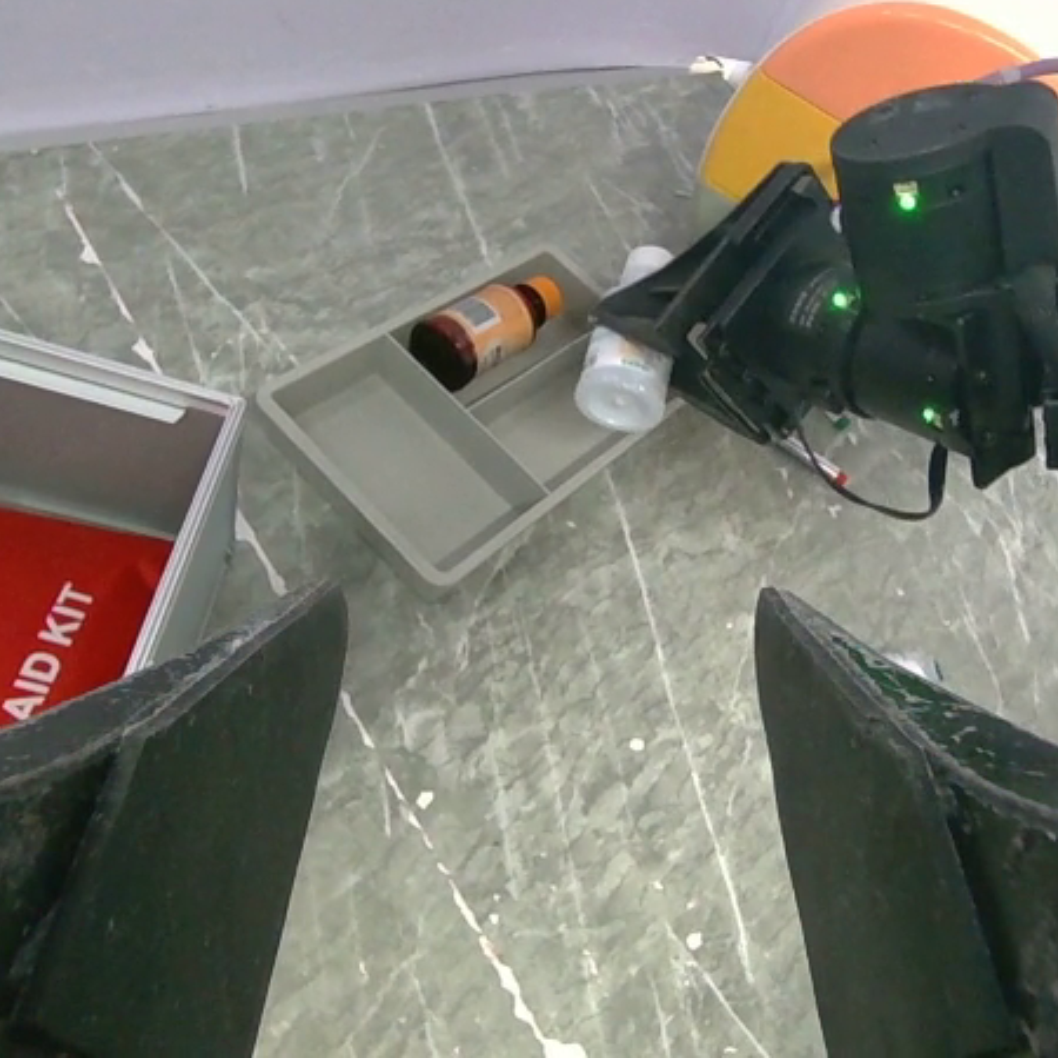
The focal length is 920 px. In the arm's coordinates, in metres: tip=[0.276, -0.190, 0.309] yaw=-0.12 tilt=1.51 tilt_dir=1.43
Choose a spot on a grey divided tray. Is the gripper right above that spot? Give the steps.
Grey divided tray: at (443, 476)
Going straight down, the gripper lands at: (351, 948)
Error right in the image ~ 0.011 m
Error up in the image ~ 0.243 m
Image right, in the arm's axes = (cos(yaw), sin(yaw)) = (cos(-0.12), sin(-0.12)) = (0.993, -0.120)
Image up, in the arm's axes = (-sin(yaw), cos(yaw)) = (0.120, 0.993)
Move = error right * image right + error up * image up = 0.011 * (0.993, -0.120) + 0.243 * (0.120, 0.993) = (0.040, 0.240) m
New position = tip + move = (0.276, -0.190) + (0.040, 0.240) = (0.316, 0.050) m
Distance to move = sqrt(0.040**2 + 0.240**2) = 0.243 m
Lined up (within 0.02 m)? 0.243 >= 0.02, so no
